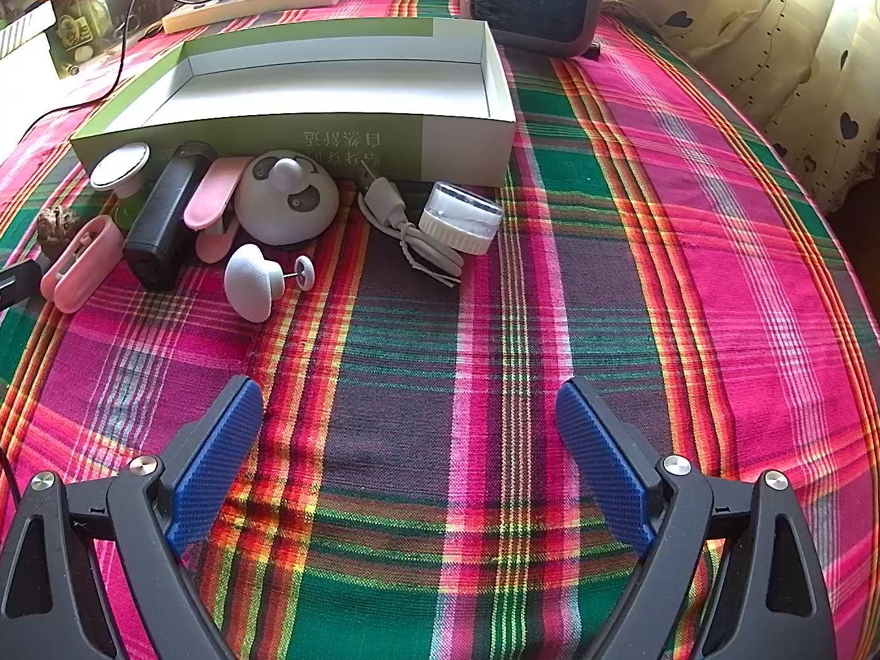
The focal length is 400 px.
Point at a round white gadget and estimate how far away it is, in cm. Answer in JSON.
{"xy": [254, 279], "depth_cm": 12.0}
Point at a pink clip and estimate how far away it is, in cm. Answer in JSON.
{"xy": [211, 200], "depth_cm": 14.2}
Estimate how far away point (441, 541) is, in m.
0.09
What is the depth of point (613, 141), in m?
0.20
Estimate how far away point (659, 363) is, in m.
0.12
